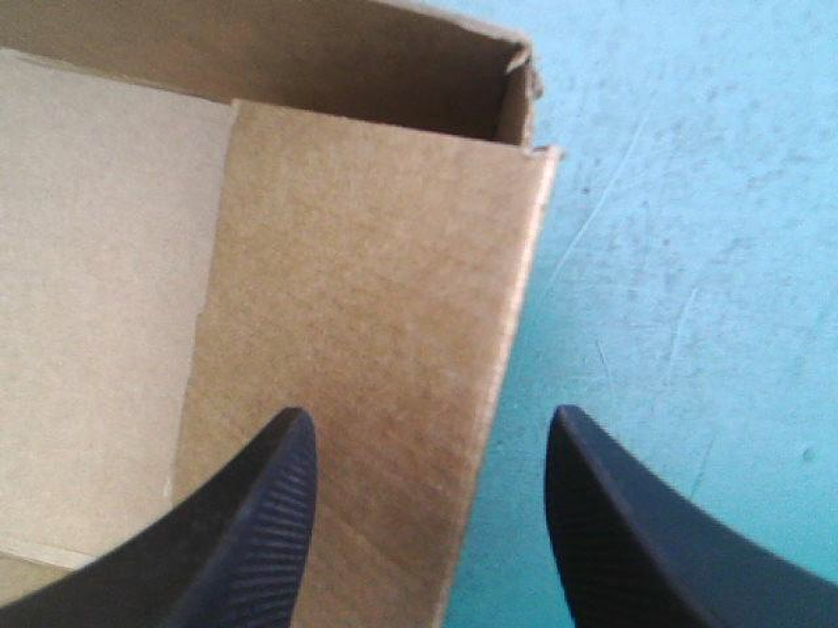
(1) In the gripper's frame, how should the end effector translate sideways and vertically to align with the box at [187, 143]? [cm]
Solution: It's 8.0 cm to the left and 4.0 cm up in the gripper's frame.
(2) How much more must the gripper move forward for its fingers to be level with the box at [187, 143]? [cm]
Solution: I'd say 12.0 cm.
